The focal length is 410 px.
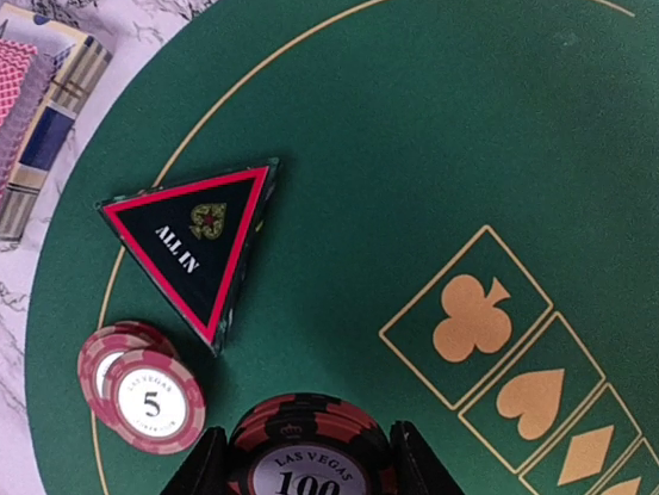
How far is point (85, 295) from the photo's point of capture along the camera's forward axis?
0.14 meters

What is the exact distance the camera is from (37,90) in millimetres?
117

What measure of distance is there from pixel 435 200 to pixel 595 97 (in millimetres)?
90

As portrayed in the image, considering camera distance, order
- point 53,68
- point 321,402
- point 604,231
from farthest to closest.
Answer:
1. point 604,231
2. point 53,68
3. point 321,402

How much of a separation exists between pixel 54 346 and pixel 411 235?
0.15 metres

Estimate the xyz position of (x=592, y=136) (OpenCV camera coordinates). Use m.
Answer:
(0.110, -0.045, 0.142)

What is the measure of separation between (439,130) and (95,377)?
6.07 inches

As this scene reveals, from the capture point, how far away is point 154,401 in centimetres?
12.6

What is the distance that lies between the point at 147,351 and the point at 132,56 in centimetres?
11.6

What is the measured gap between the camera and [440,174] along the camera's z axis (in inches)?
5.55

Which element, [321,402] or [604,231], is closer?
[321,402]

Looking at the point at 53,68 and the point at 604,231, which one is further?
the point at 604,231

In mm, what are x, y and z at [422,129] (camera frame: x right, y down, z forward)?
(34, -42, 141)

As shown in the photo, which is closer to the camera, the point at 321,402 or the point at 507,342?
the point at 321,402

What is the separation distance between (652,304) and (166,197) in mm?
203

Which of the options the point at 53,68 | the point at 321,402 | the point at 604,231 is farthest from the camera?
the point at 604,231

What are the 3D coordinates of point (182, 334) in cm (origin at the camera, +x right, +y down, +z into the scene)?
(-5.2, 3.2, 13.9)

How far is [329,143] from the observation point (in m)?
0.14

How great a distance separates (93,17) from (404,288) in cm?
17.4

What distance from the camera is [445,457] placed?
5.54 inches

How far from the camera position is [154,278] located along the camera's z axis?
0.424 ft

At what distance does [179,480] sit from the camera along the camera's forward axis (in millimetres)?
68

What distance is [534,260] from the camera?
14.1 centimetres
